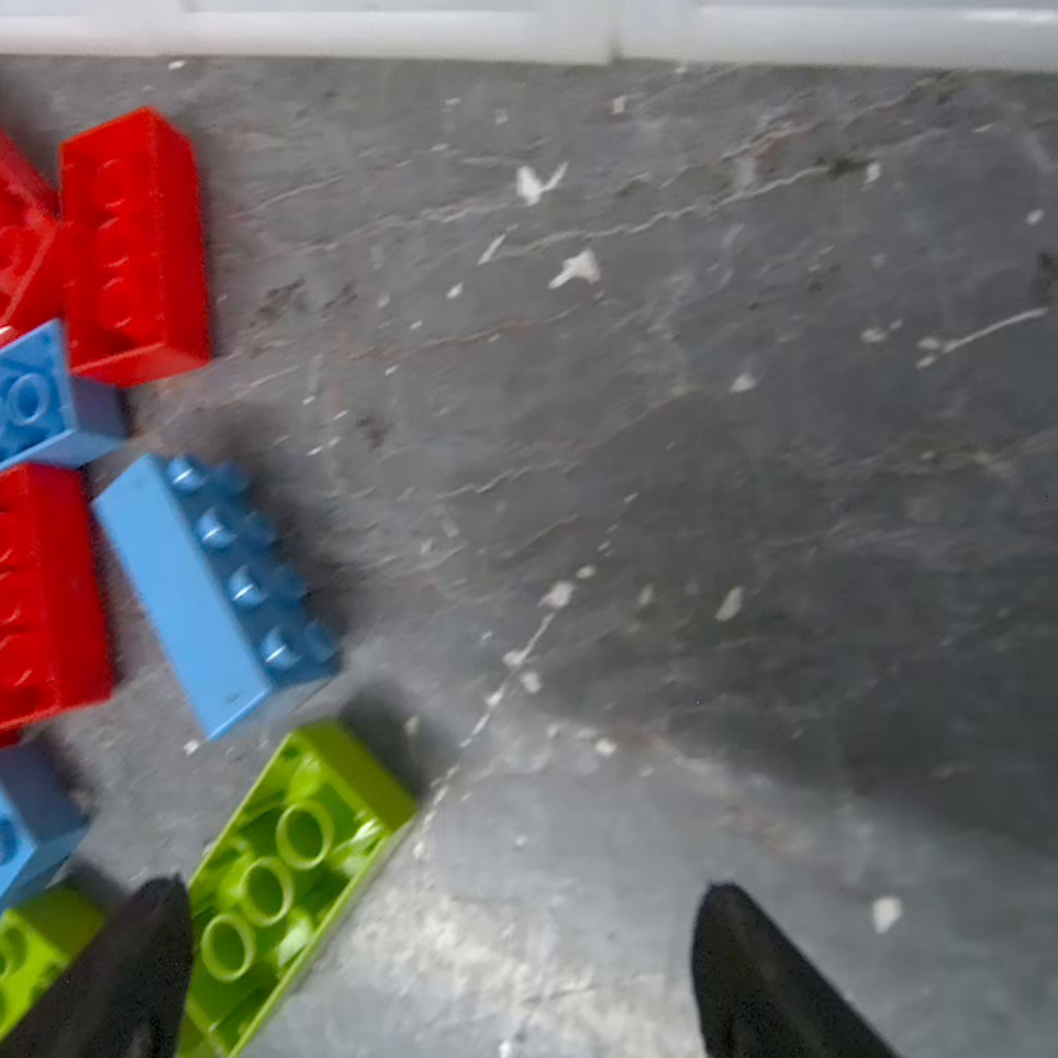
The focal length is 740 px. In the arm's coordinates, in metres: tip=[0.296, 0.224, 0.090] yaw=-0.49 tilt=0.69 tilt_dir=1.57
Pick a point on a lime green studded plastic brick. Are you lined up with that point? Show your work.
Lime green studded plastic brick: pixel (326, 812)
Going straight down, the gripper lands at: (562, 775)
Error right in the picture ~ -0.049 m
Error up in the picture ~ -0.007 m
Picture right, in the arm's axes = (cos(yaw), sin(yaw)) = (cos(-0.49), sin(-0.49)) = (0.882, -0.471)
Picture up, in the arm's axes = (-sin(yaw), cos(yaw)) = (0.471, 0.882)
Move = error right * picture right + error up * picture up = -0.049 * (0.882, -0.471) + (-0.007) * (0.471, 0.882) = (-0.047, 0.017) m
Target = tip + move = (0.296, 0.224) + (-0.047, 0.017) = (0.249, 0.241) m
Length of the move = sqrt((-0.047)**2 + 0.017**2) = 0.050 m
Lined up (within 0.02 m)? 0.050 >= 0.02, so no
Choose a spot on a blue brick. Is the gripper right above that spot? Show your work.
Blue brick: pixel (245, 647)
Going straight down, the gripper lands at: (562, 775)
Error right in the picture ~ -0.062 m
Error up in the picture ~ 0.028 m
Picture right, in the arm's axes = (cos(yaw), sin(yaw)) = (cos(-0.49), sin(-0.49)) = (0.882, -0.471)
Picture up, in the arm's axes = (-sin(yaw), cos(yaw)) = (0.471, 0.882)
Move = error right * picture right + error up * picture up = -0.062 * (0.882, -0.471) + 0.028 * (0.471, 0.882) = (-0.041, 0.054) m
Target = tip + move = (0.296, 0.224) + (-0.041, 0.054) = (0.255, 0.278) m
Length of the move = sqrt((-0.041)**2 + 0.054**2) = 0.068 m
Lined up (within 0.02 m)? 0.068 >= 0.02, so no
